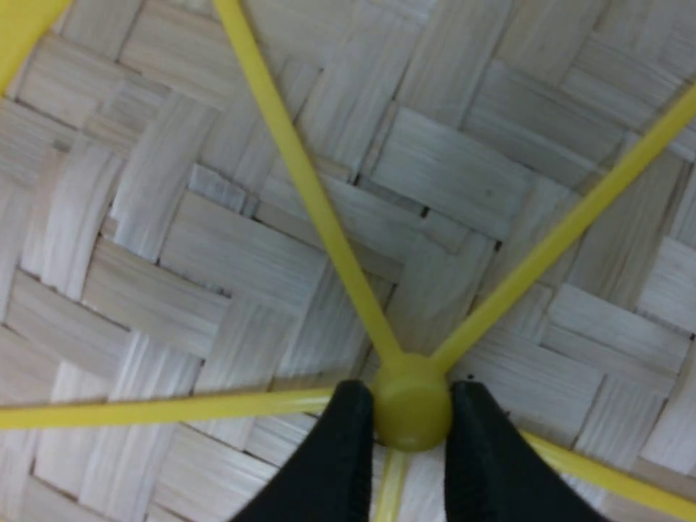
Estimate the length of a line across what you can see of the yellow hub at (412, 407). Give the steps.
Real size ≈ 1.7 cm
Edges: (409, 354), (415, 451)
Size in the image = √((415 - 409)² + (451 - 354)²) = 97 px
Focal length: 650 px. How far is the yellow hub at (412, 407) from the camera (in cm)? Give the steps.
Distance = focal length × real size / size in the image = 650 × 1.7 / 97 = 11.4 cm
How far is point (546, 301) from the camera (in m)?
0.12
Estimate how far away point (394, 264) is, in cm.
12.4
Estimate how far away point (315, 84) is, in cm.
12.1
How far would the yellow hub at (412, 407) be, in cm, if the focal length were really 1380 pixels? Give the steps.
Distance = focal length × real size / size in the image = 1380 × 1.7 / 97 = 24.2 cm
